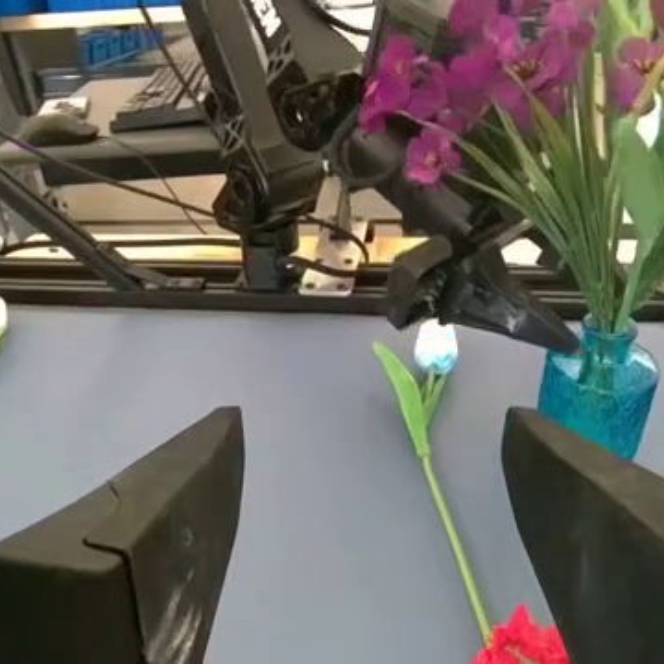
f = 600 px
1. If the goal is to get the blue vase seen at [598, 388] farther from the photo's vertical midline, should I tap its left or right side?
left
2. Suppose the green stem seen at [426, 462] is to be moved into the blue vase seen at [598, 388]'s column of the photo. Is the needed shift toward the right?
yes
